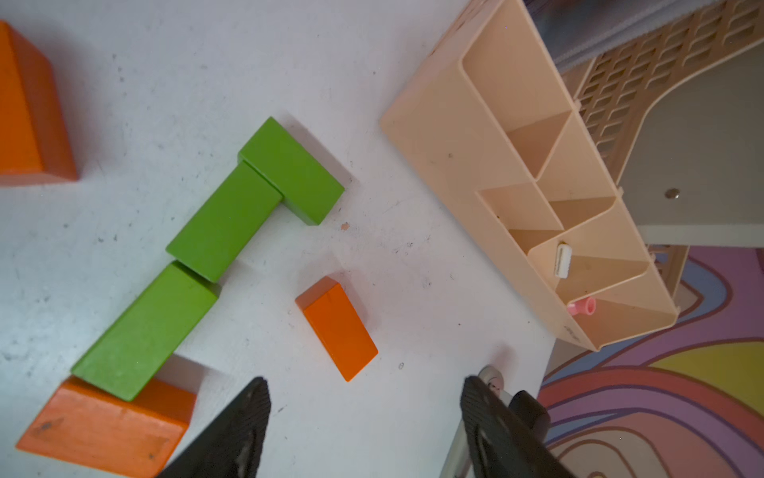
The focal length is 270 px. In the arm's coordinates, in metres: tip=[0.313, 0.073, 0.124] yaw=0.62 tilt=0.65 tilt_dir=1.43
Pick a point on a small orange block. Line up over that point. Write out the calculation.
Small orange block: pixel (337, 327)
Going straight down, the gripper lands at: (308, 320)
Error right in the picture ~ 0.019 m
Error up in the picture ~ -0.006 m
Picture right, in the arm's axes = (cos(yaw), sin(yaw)) = (cos(0.62), sin(0.62)) = (0.814, 0.581)
Picture up, in the arm's axes = (-sin(yaw), cos(yaw)) = (-0.581, 0.814)
Move = error right * picture right + error up * picture up = 0.019 * (0.814, 0.581) + (-0.006) * (-0.581, 0.814) = (0.019, 0.006) m
Target = tip + move = (0.313, 0.073) + (0.019, 0.006) = (0.332, 0.079) m
Distance to move = sqrt(0.019**2 + 0.006**2) = 0.01992 m
Lined up before moving (within 0.02 m)? 0.01992 < 0.02, so yes
